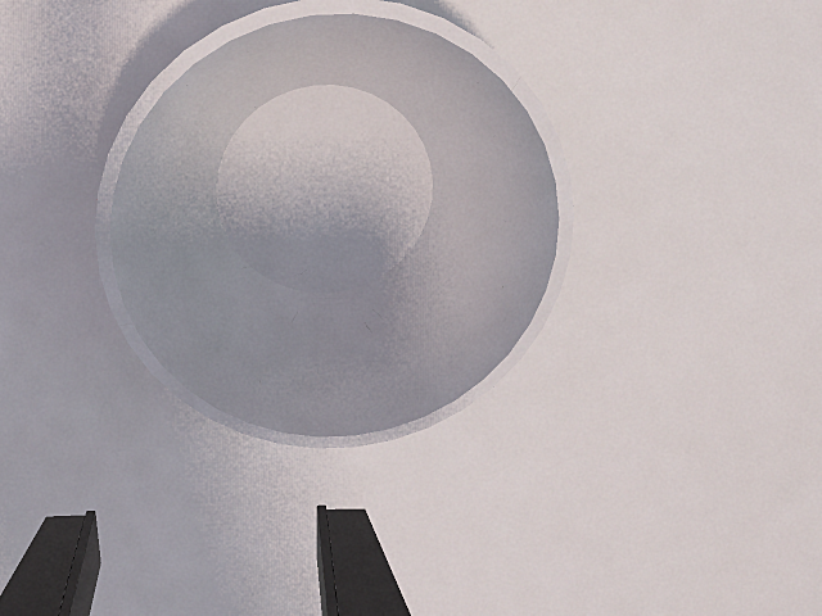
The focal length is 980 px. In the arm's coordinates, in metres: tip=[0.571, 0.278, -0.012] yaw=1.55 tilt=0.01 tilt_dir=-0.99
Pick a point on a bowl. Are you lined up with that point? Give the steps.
Bowl: at (334, 222)
Where the gripper would land: (224, 326)
Offset right in the picture ≈ 0.027 m
Offset up in the picture ≈ 0.021 m
Picture right, in the arm's axes = (cos(yaw), sin(yaw)) = (cos(1.55), sin(1.55)) = (0.021, 1.000)
Picture up, in the arm's axes = (-sin(yaw), cos(yaw)) = (-1.000, 0.021)
Move = offset right × picture right + offset up × picture up = 0.027 × (0.021, 1.000) + 0.021 × (-1.000, 0.021) = (-0.020, 0.027) m
New position = tip + move = (0.571, 0.278) + (-0.020, 0.027) = (0.551, 0.305) m
Distance to move = √((-0.020)² + 0.027²) = 0.034 m
Lined up (within 0.02 m)? 0.034 ≥ 0.02, so no
